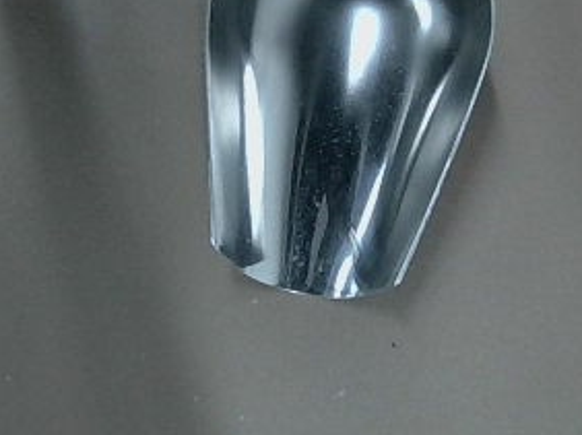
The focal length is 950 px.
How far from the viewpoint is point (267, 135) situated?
13.34 inches

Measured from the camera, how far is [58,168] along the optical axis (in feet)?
1.200

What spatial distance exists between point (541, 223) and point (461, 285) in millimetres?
38

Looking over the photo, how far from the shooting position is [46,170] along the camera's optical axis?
36.6 centimetres

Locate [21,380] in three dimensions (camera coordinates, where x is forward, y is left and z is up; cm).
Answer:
(36.6, 10.3, -6.2)

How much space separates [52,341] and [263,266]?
0.285 feet

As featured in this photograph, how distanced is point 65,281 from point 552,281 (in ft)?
0.606

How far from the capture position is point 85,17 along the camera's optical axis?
36.6 cm

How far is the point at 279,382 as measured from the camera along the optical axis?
1.186 feet

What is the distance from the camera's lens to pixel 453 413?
1.176ft

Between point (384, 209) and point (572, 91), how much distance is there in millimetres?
87

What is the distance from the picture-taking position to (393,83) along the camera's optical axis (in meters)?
0.331

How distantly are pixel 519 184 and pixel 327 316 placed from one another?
88 millimetres

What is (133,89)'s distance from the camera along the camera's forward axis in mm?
365

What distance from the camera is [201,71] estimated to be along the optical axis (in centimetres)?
36.6

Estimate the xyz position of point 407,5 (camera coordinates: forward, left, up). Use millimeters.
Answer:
(327, -40, 73)

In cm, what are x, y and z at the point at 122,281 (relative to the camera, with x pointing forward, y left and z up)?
(36.4, 6.4, -2.4)
